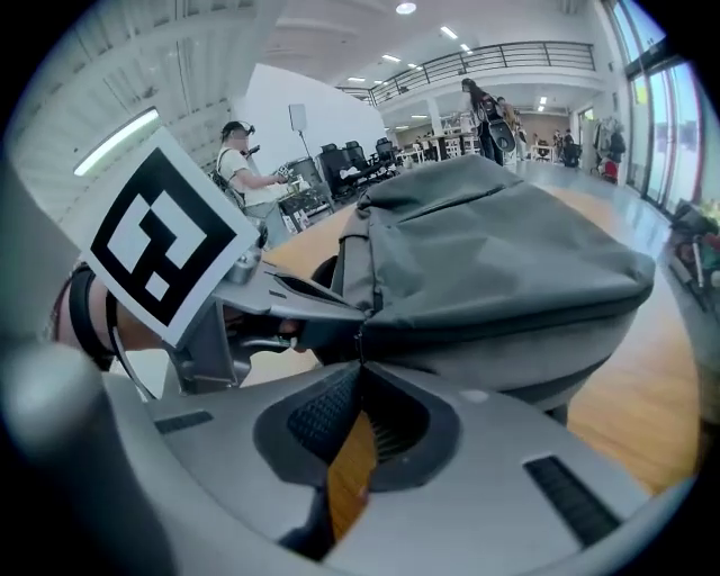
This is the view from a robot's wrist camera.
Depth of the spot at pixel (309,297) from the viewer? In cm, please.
12.5

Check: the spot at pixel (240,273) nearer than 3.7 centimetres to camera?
No

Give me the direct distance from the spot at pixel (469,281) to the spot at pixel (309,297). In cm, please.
14.3

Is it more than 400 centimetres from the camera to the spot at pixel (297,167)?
No

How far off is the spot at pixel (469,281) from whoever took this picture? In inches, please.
5.7

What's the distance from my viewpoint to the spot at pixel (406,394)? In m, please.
0.068

